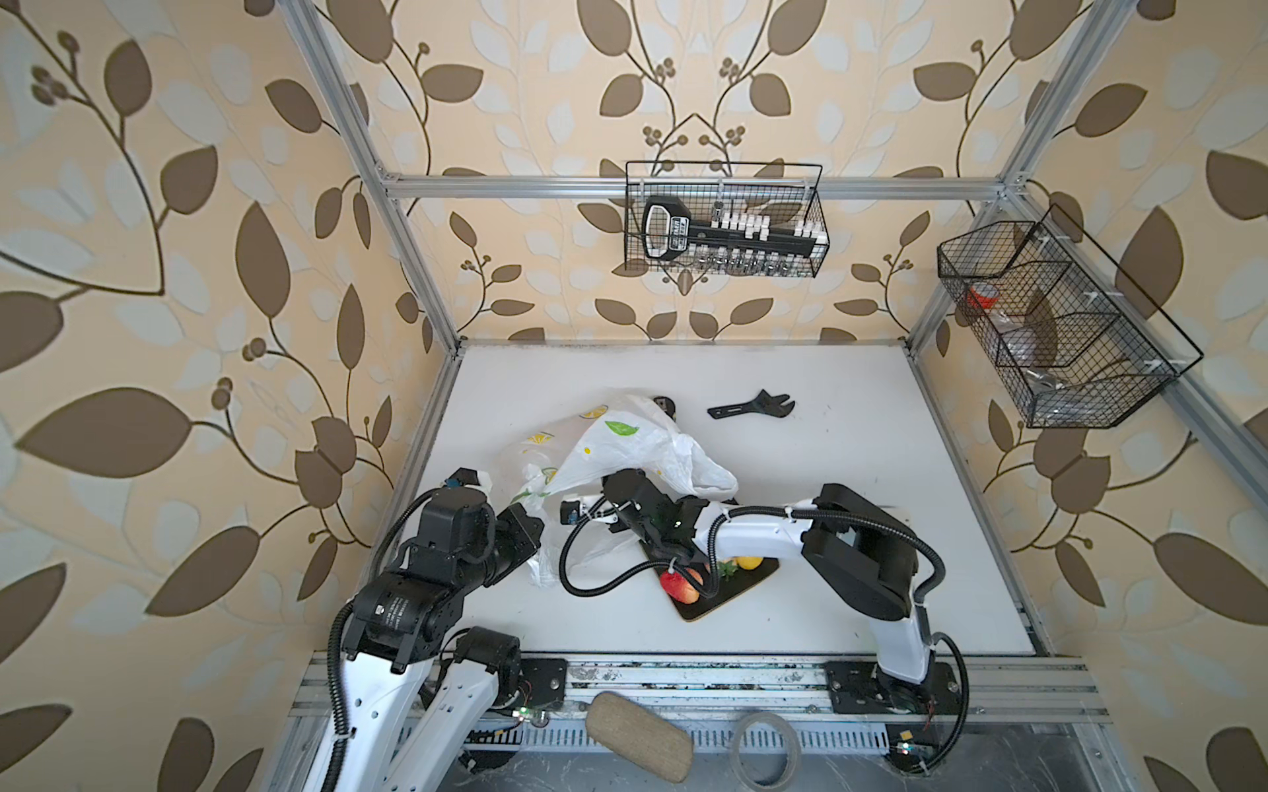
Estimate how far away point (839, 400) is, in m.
1.119
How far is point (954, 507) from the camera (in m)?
0.945
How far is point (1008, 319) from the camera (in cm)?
83.6
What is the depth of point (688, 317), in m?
1.213
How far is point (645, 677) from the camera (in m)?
0.761
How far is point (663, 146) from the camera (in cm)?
89.5
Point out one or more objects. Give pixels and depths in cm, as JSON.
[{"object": "grey tape roll", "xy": [790, 738], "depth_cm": 72.2}, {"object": "clear bottle red cap", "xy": [1040, 381], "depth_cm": 73.3}, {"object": "black socket set holder", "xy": [669, 228], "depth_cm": 85.6}, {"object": "beige sponge block", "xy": [624, 726], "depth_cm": 68.9}, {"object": "black adjustable wrench", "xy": [778, 406], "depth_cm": 109.5}]
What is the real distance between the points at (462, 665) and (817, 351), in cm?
100.8
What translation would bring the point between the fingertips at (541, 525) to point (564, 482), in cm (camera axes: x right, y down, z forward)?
2.5, -5.5, 4.7
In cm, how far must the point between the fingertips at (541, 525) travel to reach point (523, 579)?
8.3
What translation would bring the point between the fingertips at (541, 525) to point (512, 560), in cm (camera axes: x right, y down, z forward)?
-1.1, 1.3, -10.8
